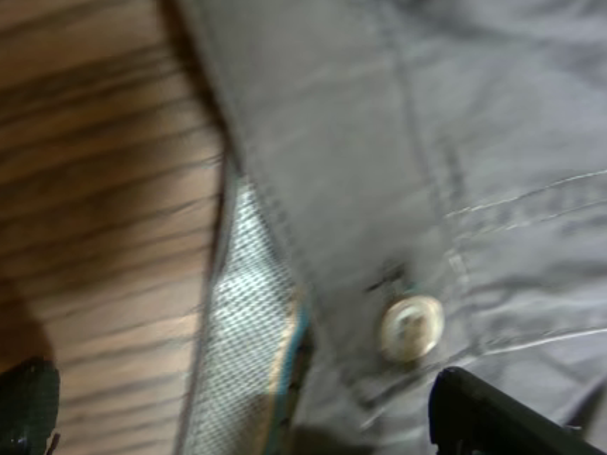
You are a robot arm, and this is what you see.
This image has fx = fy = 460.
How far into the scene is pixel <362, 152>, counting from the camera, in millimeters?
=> Approximately 95 mm
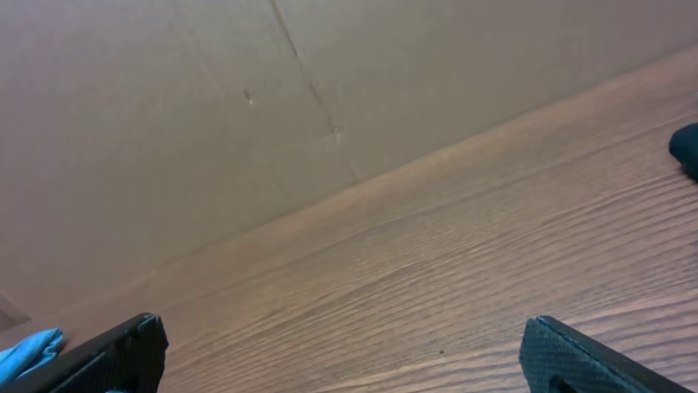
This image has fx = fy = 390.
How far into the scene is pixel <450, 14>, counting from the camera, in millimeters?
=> Approximately 535 mm
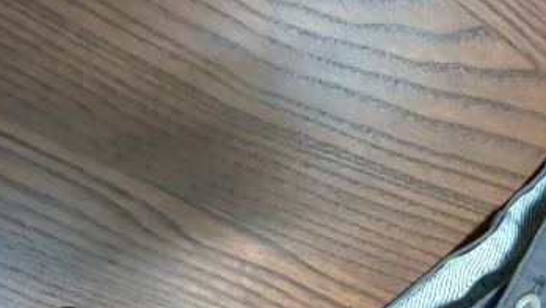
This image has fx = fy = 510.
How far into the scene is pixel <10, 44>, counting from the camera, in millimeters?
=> Approximately 179 mm
